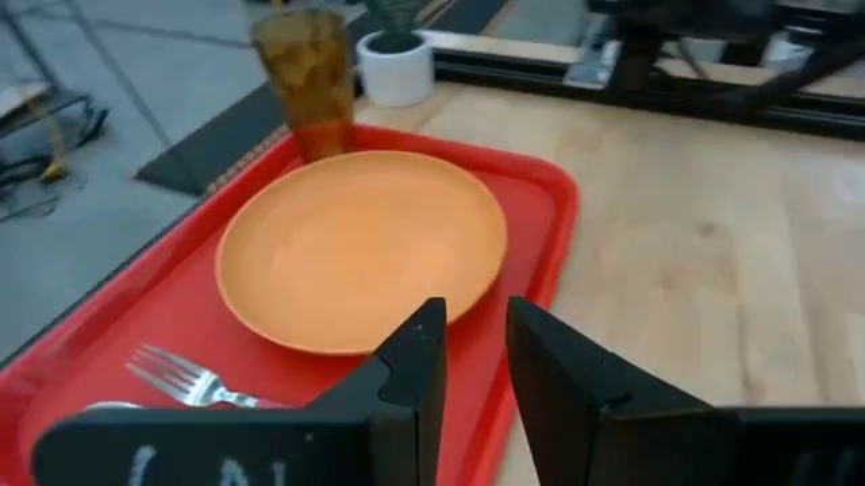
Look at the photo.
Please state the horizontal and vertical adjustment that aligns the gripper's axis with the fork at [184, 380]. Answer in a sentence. Relative to where the gripper currently aims, the fork at [184, 380] lies 199 mm to the left and 148 mm down.
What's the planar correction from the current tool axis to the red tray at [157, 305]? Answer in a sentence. It's 258 mm to the left and 125 mm down in the gripper's frame.
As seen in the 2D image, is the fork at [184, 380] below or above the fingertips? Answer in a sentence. In the 2D image, the fork at [184, 380] is below the fingertips.
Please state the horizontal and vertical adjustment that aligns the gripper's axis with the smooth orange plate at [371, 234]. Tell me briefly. It's 76 mm to the left and 80 mm down.
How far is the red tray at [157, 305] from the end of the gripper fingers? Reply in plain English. Straight-line range from the fingertips to the red tray at [157, 305]: 378 mm.
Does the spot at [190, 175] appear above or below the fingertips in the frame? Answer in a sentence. In the frame, the spot at [190, 175] is above the fingertips.
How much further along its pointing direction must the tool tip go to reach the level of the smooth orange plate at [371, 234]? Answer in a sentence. The approach depth from the fingertips to the smooth orange plate at [371, 234] is about 314 mm.
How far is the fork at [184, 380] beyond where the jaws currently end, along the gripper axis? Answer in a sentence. Depth-wise, along the approach, the fork at [184, 380] lies in front of the fingers by 173 mm.
